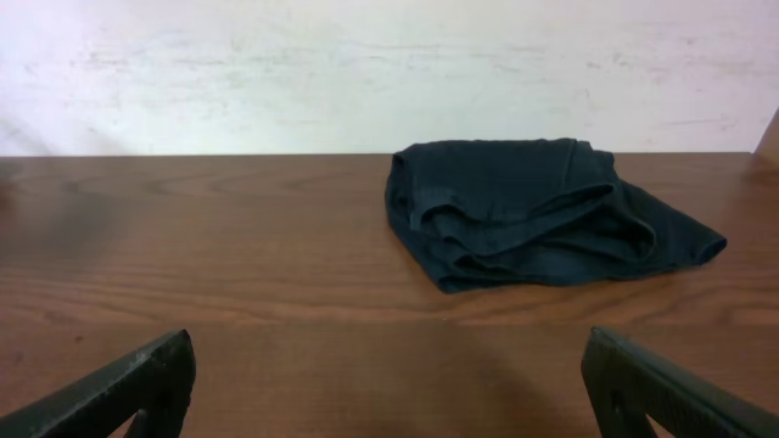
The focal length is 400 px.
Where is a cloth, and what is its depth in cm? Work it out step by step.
Location: (515, 212)
Endpoints: (389, 220), (662, 203)
Apparent span = sqrt((662 - 389)**2 + (220 - 203)**2) = 274 px
Actual span ~ 28.5 cm
Distance from the camera = focal length * actual span / apparent span = 400 * 28.5 / 274 = 41.6 cm
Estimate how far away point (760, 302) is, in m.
0.333
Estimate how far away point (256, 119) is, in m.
0.590
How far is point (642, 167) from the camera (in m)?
0.561
